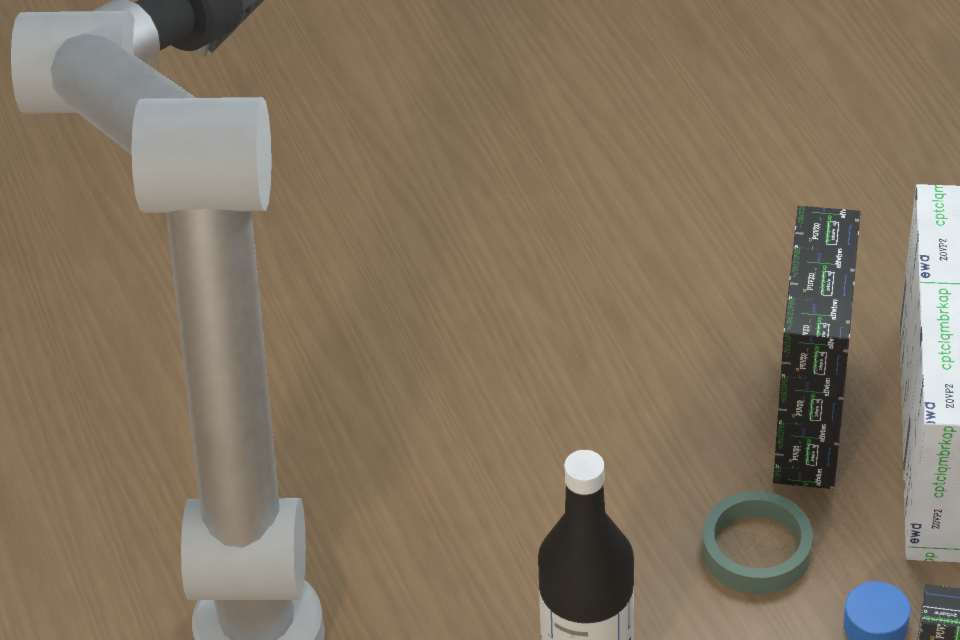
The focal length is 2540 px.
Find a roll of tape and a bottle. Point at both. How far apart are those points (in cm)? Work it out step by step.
Roll of tape: at (764, 509), depth ≈ 225.4 cm
Bottle: at (586, 563), depth ≈ 196.9 cm
Difference in the image plane ≈ 17.1 cm
Depth difference = 225.4 - 196.9 = 28.5 cm
Distance = √(difference in the image plane² + depth difference²) = √(17.1² + 28.5²) = 33.2 cm
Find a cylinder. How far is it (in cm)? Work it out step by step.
Position in the image: (876, 612)
Edges: (844, 610), (909, 610)
Size in the image = 909 - 844 = 65 px
Actual size ≈ 5.5 cm
Distance = focal length · actual size / size in the image = 2540 · 5.5 / 65 = 214.9 cm
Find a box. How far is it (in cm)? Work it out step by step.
Position in the image: (816, 346)
Edges: (801, 485), (829, 208)
Size in the image = √((829 - 801)² + (485 - 208)²) = 278 px
Actual size ≈ 25.1 cm
Distance = focal length · actual size / size in the image = 2540 · 25.1 / 278 = 229.3 cm
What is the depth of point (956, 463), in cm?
212.1
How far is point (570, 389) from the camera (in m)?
2.374
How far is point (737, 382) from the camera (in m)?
2.371
